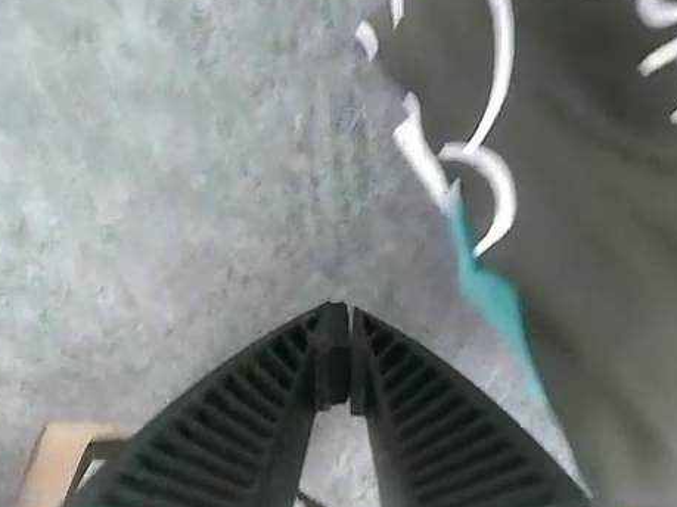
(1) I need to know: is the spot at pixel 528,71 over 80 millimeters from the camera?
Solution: Yes.
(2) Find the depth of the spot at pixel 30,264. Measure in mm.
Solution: 245 millimeters.
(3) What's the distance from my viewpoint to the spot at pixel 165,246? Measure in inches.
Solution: 9.4 inches.
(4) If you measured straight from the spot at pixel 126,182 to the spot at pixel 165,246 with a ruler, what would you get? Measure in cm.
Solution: 2.6 centimeters.
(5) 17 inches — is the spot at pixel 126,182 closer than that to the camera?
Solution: Yes.
